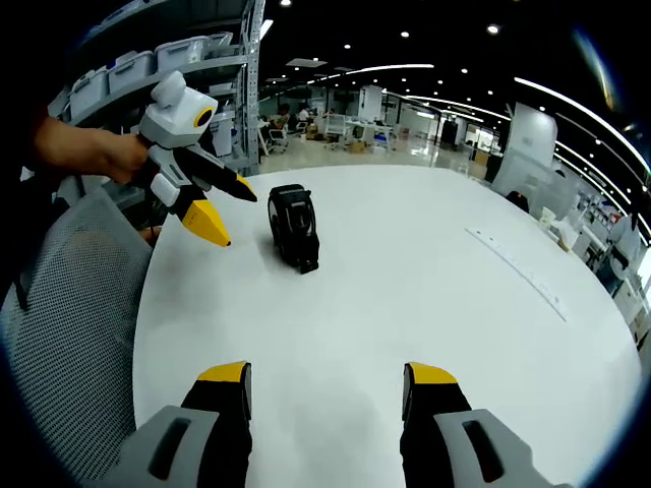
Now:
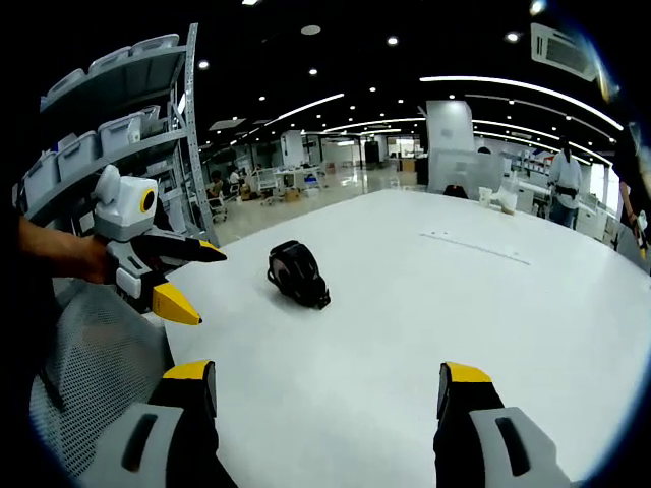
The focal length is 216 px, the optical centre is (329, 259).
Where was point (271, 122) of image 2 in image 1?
[353, 72]
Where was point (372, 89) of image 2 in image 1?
[464, 71]
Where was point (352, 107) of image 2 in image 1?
[440, 81]
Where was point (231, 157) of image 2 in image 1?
[306, 95]
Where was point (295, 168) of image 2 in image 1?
[367, 122]
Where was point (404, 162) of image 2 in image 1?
[478, 153]
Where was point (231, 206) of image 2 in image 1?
[293, 142]
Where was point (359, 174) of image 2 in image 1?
[431, 149]
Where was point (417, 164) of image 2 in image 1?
[490, 160]
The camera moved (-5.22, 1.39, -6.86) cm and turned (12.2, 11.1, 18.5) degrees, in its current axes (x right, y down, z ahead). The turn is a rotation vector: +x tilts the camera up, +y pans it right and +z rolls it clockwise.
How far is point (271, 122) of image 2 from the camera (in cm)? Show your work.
Match in image 1: (353, 72)
Lens distortion: too large to triangulate
Depth ≈ 490.2 cm
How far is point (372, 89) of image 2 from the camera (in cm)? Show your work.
Match in image 1: (464, 71)
Lens distortion: too large to triangulate
Depth ≈ 367.8 cm
